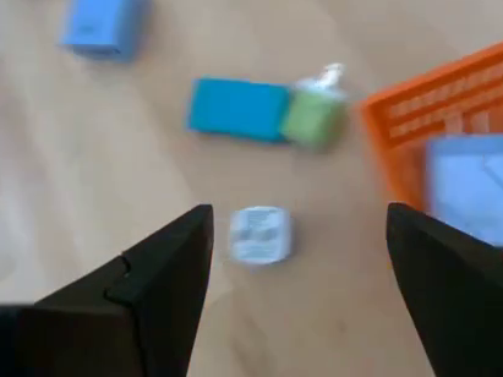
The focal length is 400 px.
### how much to move the arm left or right and up or down so it lines up with the white plug block at (260, 236)
Go 1.5 cm left and 6.0 cm down.

